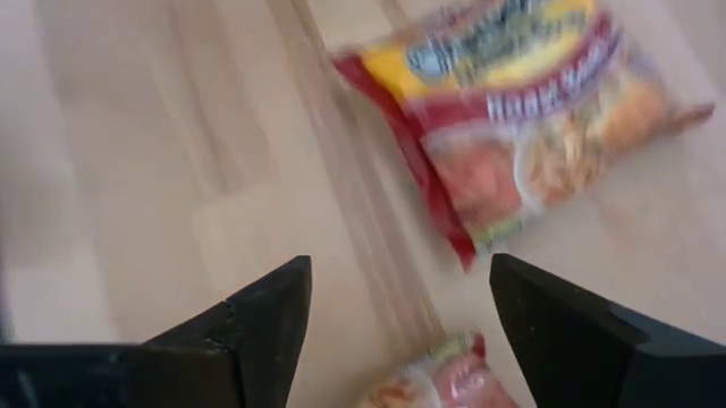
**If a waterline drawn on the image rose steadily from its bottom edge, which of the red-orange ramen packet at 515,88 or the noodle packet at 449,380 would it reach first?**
the noodle packet

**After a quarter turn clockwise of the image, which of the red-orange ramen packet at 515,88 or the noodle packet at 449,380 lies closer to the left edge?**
the noodle packet

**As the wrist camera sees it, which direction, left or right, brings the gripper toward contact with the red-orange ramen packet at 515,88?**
right

